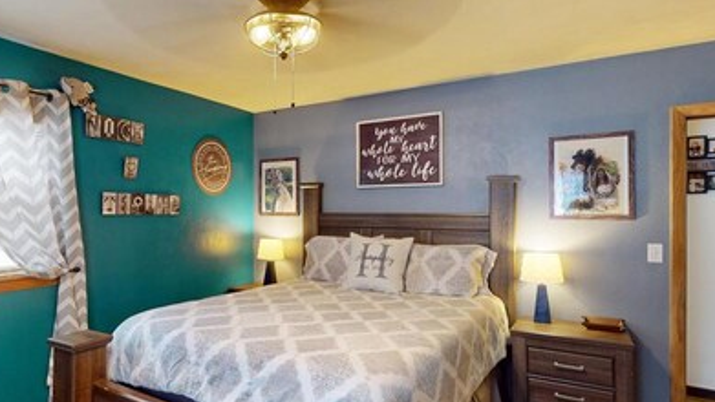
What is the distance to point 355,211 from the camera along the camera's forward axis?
391 centimetres

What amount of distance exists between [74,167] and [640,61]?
361cm

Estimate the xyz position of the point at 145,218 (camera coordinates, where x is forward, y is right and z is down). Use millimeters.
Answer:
(3176, -1628, 134)

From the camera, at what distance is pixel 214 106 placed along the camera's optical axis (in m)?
3.87

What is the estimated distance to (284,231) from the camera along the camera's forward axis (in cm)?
422

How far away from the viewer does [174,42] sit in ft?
8.16

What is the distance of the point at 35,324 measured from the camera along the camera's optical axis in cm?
241

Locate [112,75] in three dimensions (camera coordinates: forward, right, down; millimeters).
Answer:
(2923, -1735, -879)

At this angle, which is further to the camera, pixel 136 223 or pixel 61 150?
pixel 136 223

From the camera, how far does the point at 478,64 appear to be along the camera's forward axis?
317 cm

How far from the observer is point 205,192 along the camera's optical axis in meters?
3.77

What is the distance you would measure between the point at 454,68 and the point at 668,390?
2.38 meters

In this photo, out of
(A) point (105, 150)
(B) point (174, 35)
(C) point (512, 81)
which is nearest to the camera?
(B) point (174, 35)

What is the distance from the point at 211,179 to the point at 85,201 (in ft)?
4.03

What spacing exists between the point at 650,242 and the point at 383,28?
6.87 feet

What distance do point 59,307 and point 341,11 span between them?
2.36 m

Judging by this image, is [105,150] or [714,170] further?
[714,170]

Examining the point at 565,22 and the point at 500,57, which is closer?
the point at 565,22

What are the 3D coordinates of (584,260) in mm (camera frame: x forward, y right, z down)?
(3168, 1441, 396)

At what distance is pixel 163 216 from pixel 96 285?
0.75 m

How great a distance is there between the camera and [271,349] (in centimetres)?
173

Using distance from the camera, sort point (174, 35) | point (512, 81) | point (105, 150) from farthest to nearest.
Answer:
point (512, 81) > point (105, 150) > point (174, 35)

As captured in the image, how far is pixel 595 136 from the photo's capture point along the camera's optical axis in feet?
10.3
